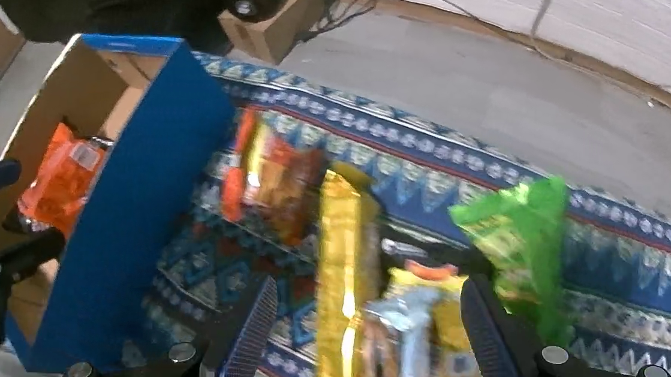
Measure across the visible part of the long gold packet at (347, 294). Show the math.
Actual size ≈ 4.2 cm
Opposite edges: (317, 294), (378, 296)
Size in the image = √((378 - 317)² + (296 - 294)²) = 61 px
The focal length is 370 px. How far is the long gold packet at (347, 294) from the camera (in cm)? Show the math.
Distance from the camera = focal length × actual size / size in the image = 370 × 4.2 / 61 = 25.5 cm
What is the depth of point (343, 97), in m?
0.319
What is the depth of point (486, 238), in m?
0.218
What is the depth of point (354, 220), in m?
0.254
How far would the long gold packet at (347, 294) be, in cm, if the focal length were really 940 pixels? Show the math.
Distance from the camera = focal length × actual size / size in the image = 940 × 4.2 / 61 = 64.7 cm
